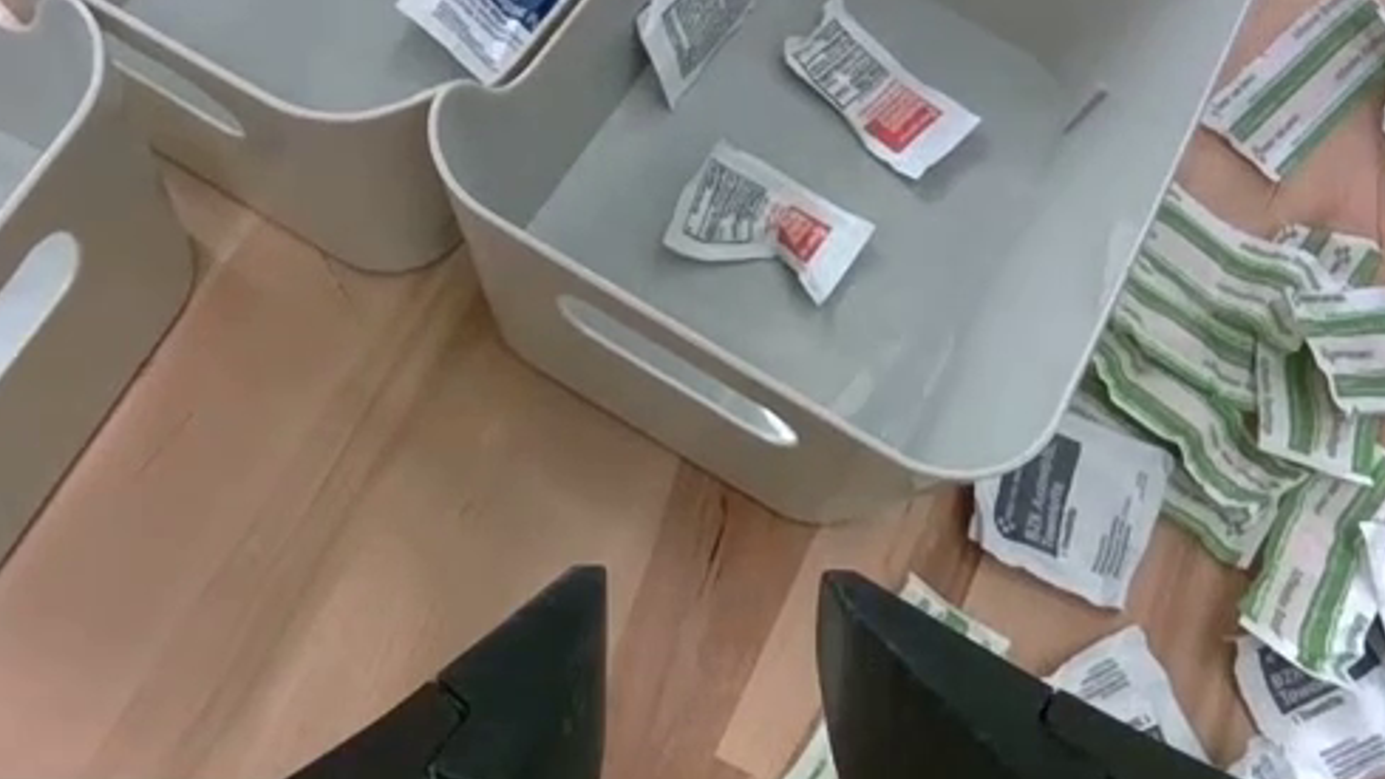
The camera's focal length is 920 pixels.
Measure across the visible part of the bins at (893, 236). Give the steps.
Actual size: about 14.1 cm
Edge pixels: (465, 236), (1140, 236)
Size in the image = 1140 - 465 = 675 px
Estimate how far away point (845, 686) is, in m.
0.096
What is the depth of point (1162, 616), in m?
0.250
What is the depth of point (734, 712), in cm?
23.1
